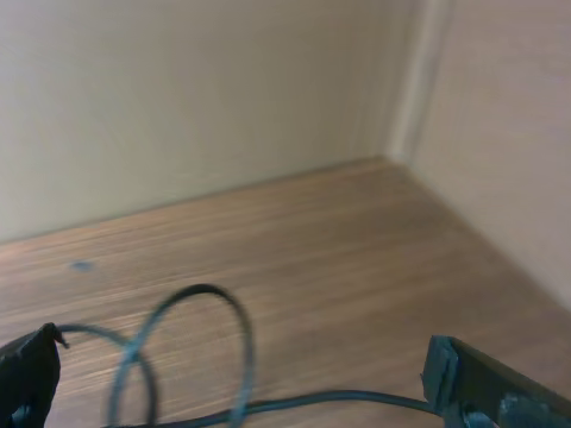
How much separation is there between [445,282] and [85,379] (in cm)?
30.1

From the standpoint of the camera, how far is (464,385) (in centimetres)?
8.6

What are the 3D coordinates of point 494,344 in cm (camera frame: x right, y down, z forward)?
(15.5, 9.7, 30.3)

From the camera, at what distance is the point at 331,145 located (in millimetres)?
462

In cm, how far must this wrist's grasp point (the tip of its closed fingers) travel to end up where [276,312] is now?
22.8

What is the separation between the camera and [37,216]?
37.1 centimetres

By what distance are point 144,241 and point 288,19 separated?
0.826 ft

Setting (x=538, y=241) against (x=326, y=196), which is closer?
(x=538, y=241)

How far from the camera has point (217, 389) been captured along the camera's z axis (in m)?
0.266

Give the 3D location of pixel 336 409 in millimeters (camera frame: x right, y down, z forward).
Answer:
(33, 130, 260)

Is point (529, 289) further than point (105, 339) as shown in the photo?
Yes

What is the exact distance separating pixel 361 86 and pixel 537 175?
7.36 inches

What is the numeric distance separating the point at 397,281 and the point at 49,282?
12.32 inches

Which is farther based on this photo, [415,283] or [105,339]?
[415,283]

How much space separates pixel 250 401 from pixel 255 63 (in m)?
0.290

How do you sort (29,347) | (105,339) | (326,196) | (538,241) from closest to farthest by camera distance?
(29,347) → (105,339) → (538,241) → (326,196)

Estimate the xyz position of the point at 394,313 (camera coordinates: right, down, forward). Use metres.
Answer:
(0.087, 0.080, 0.322)

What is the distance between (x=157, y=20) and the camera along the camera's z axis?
30.9 cm

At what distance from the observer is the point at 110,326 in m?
0.300

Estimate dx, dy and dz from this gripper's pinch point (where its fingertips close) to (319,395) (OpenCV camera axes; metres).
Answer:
(0.032, 0.090, 0.172)

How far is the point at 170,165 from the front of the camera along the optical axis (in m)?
0.396

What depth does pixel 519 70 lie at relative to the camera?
0.324m

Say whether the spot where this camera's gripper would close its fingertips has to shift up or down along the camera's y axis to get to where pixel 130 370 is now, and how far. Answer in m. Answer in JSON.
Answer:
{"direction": "down", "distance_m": 0.080}

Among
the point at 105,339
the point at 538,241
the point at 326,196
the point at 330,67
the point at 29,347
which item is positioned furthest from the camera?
the point at 326,196

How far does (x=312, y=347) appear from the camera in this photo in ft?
0.967

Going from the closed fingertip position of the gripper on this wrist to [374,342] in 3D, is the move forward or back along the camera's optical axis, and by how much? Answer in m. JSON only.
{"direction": "forward", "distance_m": 0.206}

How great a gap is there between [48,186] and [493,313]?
1.358ft
